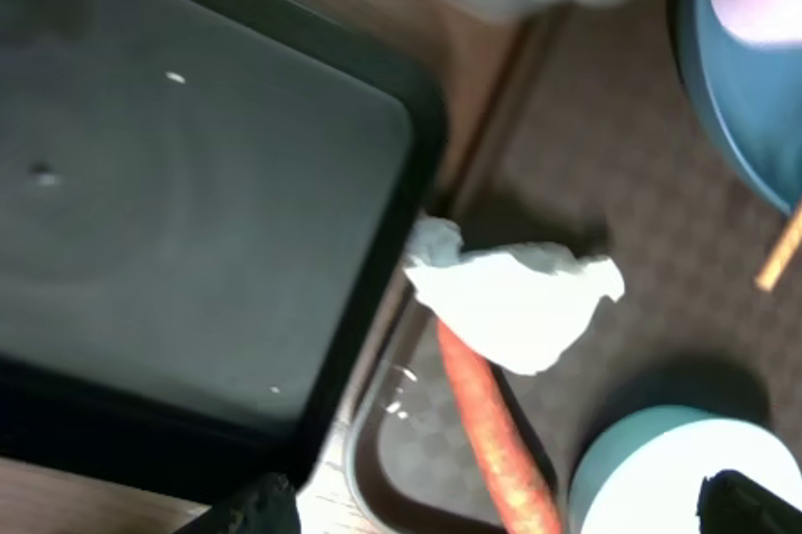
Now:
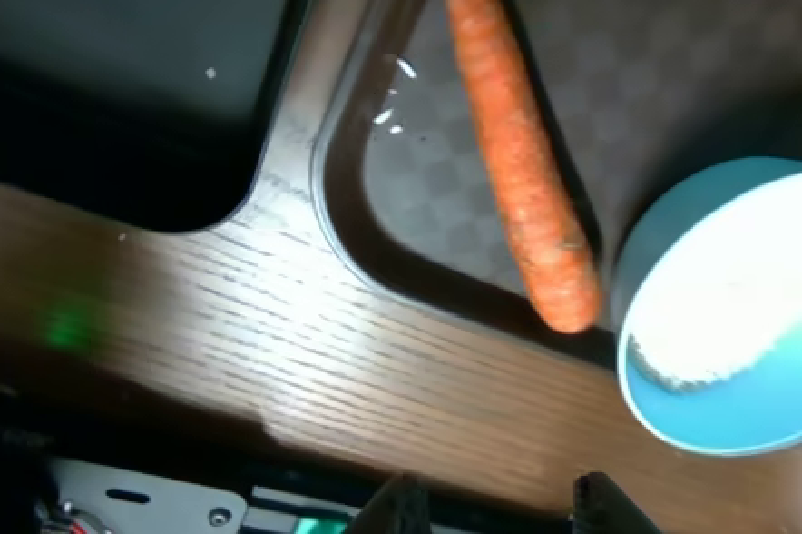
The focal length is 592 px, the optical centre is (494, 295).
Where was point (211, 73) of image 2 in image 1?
[275, 389]
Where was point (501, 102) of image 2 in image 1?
[476, 395]
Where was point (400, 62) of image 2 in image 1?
[405, 371]
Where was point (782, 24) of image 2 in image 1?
[657, 322]
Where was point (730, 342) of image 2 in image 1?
out of view
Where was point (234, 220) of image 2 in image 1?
hidden
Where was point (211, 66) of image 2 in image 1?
[275, 384]
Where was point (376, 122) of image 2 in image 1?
[388, 410]
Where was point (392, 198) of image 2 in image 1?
[400, 462]
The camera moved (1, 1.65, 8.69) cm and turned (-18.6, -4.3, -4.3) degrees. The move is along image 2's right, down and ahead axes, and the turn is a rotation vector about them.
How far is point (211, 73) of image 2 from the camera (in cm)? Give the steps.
Match in image 1: (275, 389)
Lens distortion: small
Corrected for the turn = (275, 389) rotated by (18.6, 4.3, 4.3) degrees = (324, 180)
Disparity in x = 324 − 211 = 113 px
Pixels from centre = 324 − 494 = -170 px
Depth = (focal length × move right − pixels from centre × move ahead) ÷ disparity = (592 × 1 − (-170) × 8.69) ÷ 113 = (592 − (-1477.3)) ÷ 113 = 2069.3 ÷ 113 = 18.3 cm
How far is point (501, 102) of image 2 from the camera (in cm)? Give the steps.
Match in image 1: (476, 395)
Lens distortion: small
Corrected for the turn = (476, 395) rotated by (18.6, 4.3, 4.3) degrees = (521, 201)
Disparity in y = 201 − 102 = 99 px
Pixels from centre = 201 − 295 = -94 px
Depth = (focal length × move down − pixels from centre × move ahead) ÷ disparity = (592 × 1.65 − (-94) × 8.69) ÷ 99 = (976.8 − (-816.86)) ÷ 99 = 1793.66 ÷ 99 = 18.1 cm
